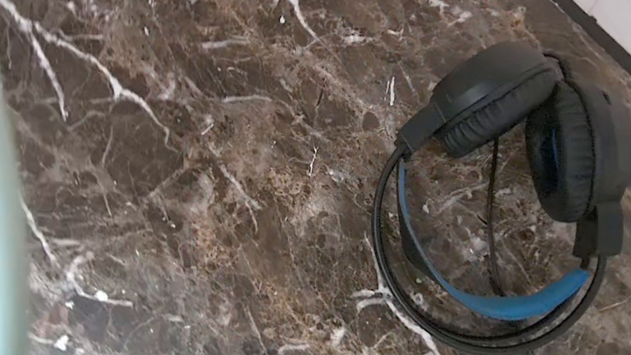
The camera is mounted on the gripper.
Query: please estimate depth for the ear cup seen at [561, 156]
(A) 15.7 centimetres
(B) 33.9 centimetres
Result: B
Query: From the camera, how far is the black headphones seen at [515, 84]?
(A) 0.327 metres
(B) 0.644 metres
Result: A
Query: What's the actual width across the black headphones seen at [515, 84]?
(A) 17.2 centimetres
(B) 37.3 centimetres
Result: A
